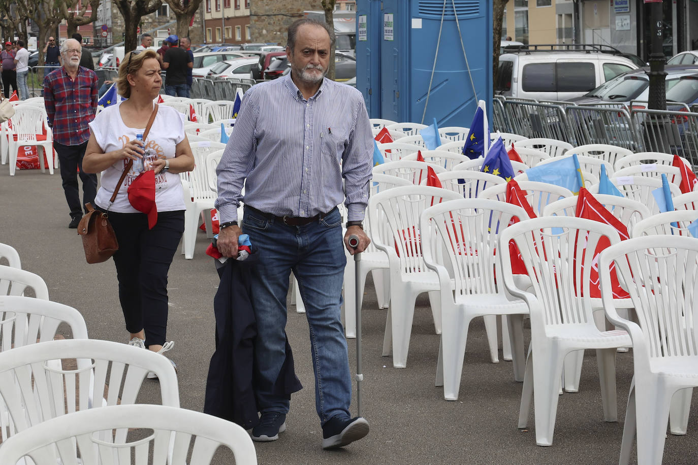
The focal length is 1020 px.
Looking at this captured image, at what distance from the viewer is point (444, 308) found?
5.59 metres

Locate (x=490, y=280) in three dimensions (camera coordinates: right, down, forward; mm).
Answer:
(800, 272, 5746)

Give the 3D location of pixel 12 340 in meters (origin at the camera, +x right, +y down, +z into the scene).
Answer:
(-2.23, 0.72, 6.75)

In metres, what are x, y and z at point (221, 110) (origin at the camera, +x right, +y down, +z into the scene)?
(-2.12, -2.03, 16.95)

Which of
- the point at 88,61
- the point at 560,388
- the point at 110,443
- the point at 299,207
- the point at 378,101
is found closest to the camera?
the point at 110,443

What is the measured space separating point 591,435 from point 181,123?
2.76m

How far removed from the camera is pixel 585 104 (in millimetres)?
15250

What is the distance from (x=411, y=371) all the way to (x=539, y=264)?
116 centimetres

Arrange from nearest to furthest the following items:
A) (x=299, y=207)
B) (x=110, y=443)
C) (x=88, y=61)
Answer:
(x=110, y=443) < (x=299, y=207) < (x=88, y=61)

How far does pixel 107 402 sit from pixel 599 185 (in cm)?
397

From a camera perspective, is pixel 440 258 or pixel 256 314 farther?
pixel 440 258

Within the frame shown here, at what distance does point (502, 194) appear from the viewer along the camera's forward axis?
6.72 meters

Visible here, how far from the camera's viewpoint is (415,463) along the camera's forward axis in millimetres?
4578

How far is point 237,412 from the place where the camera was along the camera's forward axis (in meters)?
4.60

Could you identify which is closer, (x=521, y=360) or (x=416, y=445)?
(x=416, y=445)

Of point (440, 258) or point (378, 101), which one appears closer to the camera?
point (440, 258)

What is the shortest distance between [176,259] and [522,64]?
33.6 ft

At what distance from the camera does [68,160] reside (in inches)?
402

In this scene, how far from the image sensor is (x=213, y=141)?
9.77 metres

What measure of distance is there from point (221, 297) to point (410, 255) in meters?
2.09

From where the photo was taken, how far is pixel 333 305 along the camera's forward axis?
4.56m

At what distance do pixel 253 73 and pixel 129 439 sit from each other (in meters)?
28.1

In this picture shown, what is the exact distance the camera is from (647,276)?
181 inches
